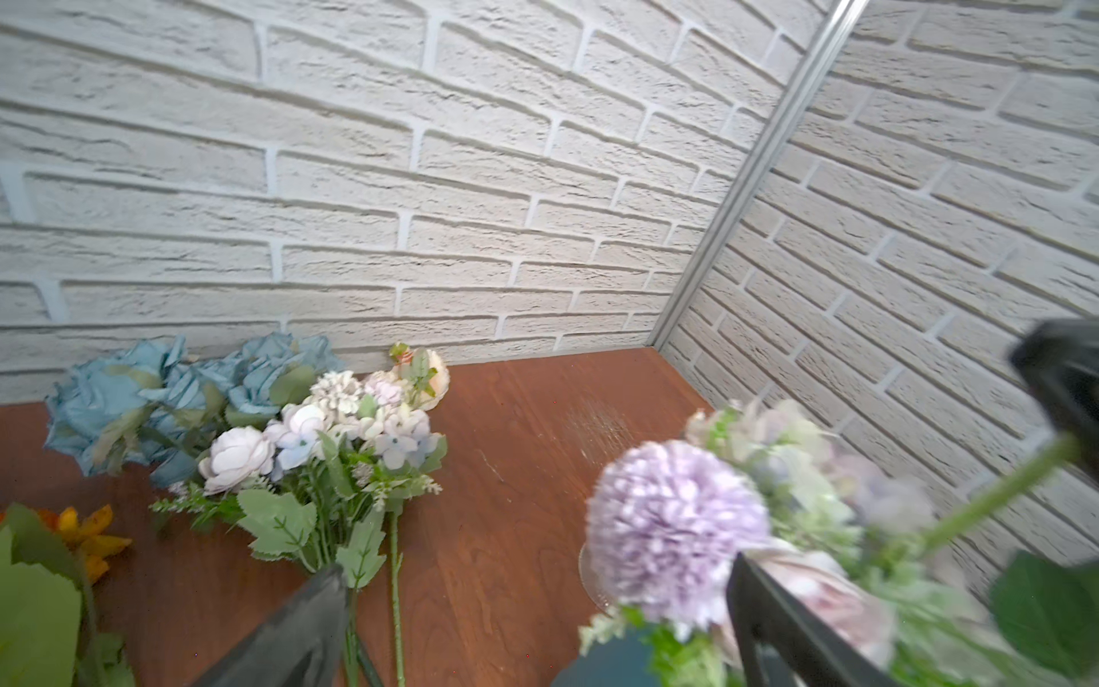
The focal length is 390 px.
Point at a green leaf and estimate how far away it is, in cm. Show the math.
Pixel: (280, 521)
Endpoints: (276, 495), (276, 554)
Size in pixels = 554 − 495 = 59 px
Actual size ≈ 4.7 cm
Distance = focal length × actual size / size in pixels = 390 × 4.7 / 59 = 31.1 cm
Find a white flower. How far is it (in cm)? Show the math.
Pixel: (242, 451)
Endpoints: (224, 433), (244, 480)
Size in pixels = √((244 − 224)² + (480 − 433)²) = 51 px
Actual size ≈ 3.6 cm
Distance = focal length × actual size / size in pixels = 390 × 3.6 / 51 = 27.5 cm
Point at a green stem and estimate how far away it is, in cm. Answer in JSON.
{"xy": [395, 561], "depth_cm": 35.7}
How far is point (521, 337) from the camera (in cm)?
69.8
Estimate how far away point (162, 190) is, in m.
0.349
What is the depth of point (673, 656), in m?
0.127
